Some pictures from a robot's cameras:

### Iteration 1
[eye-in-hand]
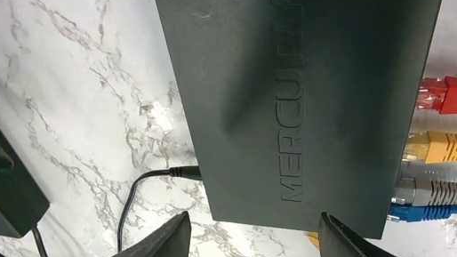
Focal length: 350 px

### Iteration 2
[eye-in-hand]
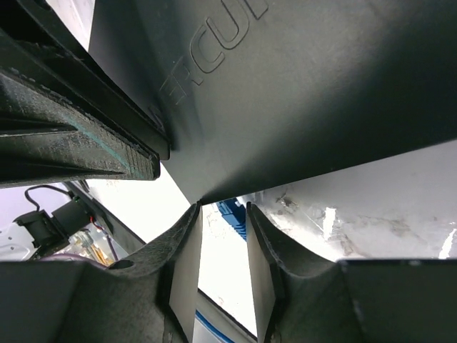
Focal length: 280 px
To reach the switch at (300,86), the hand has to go right.
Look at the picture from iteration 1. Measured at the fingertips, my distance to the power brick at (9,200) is 20.6 cm.
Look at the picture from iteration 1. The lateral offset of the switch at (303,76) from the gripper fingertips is 2.0 cm right.
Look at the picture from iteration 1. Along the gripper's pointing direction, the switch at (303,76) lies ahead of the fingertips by 3.8 cm.
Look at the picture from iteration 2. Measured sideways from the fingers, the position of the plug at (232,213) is 0.5 cm right.
